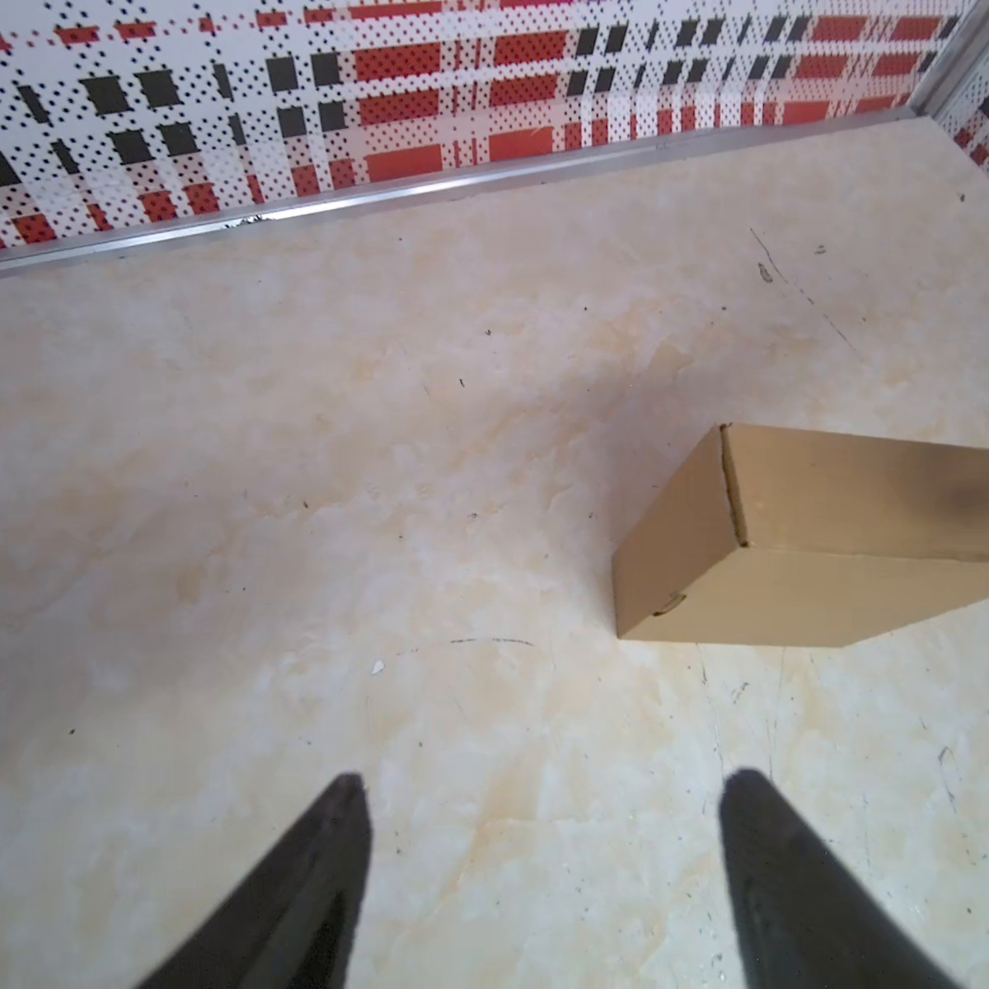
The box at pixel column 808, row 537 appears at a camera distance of 0.21 m.
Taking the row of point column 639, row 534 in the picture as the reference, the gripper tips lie below it.
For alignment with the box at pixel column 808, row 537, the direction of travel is right.
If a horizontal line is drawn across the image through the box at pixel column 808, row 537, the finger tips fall below it.
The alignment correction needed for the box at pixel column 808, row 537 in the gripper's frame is 0.10 m right and 0.02 m down.
